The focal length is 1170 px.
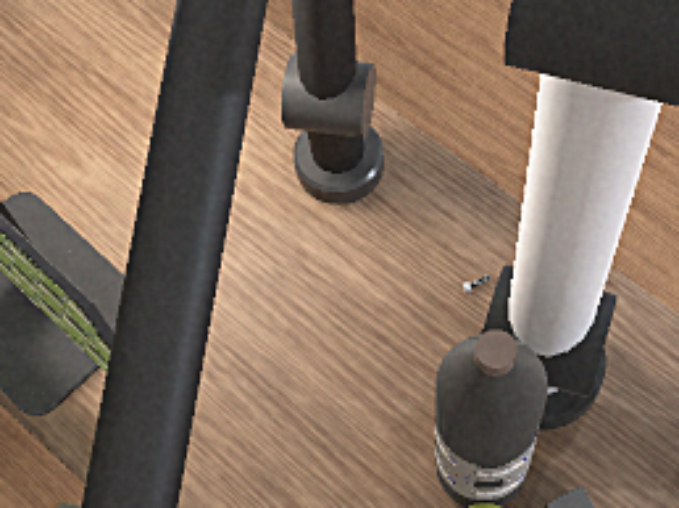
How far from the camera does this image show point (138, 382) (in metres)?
0.68

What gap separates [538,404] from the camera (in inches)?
35.21

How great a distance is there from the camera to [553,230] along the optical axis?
818mm

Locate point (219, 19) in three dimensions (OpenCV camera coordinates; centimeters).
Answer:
(-7.2, -14.0, 71.3)

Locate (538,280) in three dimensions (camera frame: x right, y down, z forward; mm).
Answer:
(153, 20, 900)

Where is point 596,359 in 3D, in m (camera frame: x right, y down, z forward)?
(0.223, 0.092, 1.010)

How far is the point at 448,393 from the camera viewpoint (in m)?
0.90

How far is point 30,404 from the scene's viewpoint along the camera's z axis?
3.855 ft

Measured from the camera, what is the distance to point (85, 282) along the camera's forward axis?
1.23 meters

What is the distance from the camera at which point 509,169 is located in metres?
1.98

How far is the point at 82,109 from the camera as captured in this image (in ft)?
4.38

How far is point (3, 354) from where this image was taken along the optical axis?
1.20m
